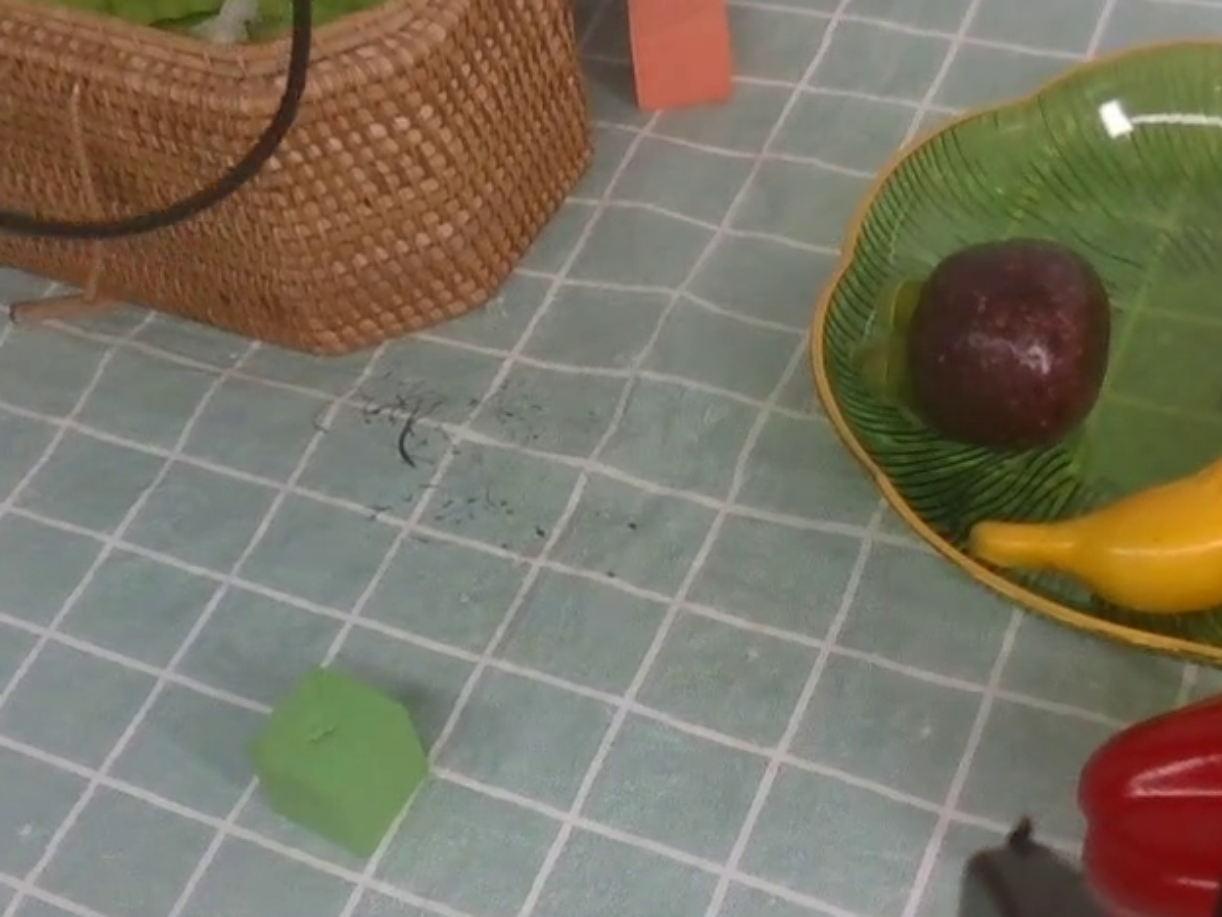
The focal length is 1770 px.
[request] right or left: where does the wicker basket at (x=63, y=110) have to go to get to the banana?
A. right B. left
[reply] A
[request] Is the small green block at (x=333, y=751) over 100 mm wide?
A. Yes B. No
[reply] B
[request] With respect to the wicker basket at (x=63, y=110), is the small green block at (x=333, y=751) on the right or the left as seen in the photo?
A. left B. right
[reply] B
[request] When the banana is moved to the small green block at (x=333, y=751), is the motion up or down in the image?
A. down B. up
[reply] A
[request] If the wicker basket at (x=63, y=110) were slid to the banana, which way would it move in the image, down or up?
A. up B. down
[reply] B
